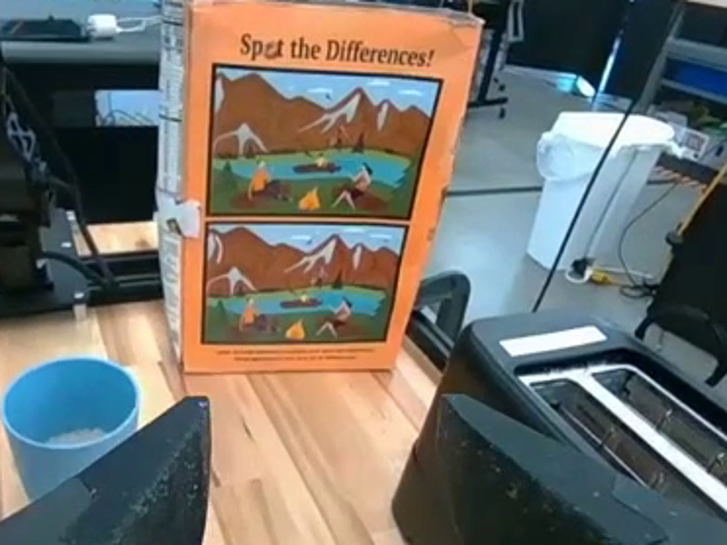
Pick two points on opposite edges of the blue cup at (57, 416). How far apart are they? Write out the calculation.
True span ≈ 8.0 cm
Edge pixels: (11, 448), (128, 370)
Span in pixels = √((128 - 11)² + (448 - 370)²) = 141 px
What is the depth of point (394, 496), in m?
0.445
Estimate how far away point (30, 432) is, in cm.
39.2
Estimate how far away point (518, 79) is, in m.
5.532
